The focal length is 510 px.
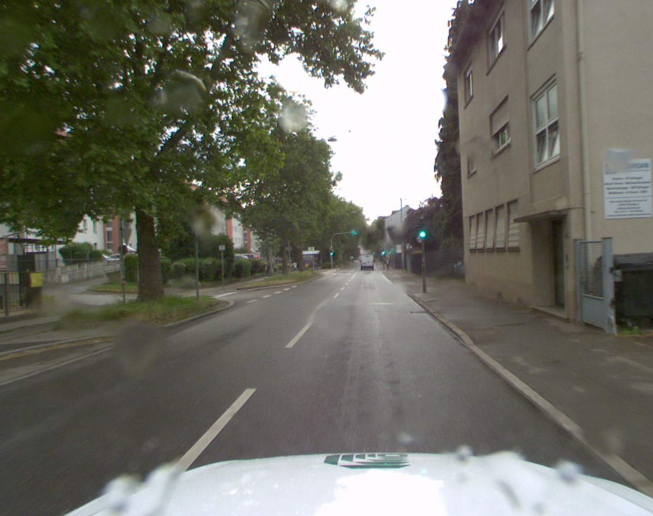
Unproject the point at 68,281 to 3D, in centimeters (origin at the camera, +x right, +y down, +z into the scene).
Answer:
(-1813, 166, 3743)

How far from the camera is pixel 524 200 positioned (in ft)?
44.2

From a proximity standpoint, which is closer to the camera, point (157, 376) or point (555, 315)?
point (157, 376)

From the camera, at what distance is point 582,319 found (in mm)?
10206

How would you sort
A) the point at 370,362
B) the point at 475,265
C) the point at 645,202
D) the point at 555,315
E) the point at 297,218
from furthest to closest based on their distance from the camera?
the point at 297,218
the point at 475,265
the point at 555,315
the point at 645,202
the point at 370,362

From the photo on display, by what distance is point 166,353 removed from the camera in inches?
358

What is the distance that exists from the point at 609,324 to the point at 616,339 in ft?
1.86

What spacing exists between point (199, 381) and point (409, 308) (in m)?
10.2

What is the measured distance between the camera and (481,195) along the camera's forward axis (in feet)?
60.8

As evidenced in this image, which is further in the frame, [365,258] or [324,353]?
[365,258]

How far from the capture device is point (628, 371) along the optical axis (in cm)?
625

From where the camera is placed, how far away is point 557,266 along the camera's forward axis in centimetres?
1273

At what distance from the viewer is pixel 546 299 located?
1286cm

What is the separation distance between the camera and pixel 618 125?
1026cm

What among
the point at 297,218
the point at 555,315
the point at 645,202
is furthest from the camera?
the point at 297,218

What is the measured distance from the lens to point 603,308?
9174mm

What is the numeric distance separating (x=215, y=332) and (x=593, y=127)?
9228mm

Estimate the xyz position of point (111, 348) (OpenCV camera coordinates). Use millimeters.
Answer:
(-3899, 1652, 9659)

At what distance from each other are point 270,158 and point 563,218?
15.3 metres

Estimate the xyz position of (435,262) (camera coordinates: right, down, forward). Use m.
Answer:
(7.10, 0.29, 32.59)

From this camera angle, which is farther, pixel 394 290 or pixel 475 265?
pixel 394 290

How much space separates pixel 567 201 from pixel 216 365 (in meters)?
7.77

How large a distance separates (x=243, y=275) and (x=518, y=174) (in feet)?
123
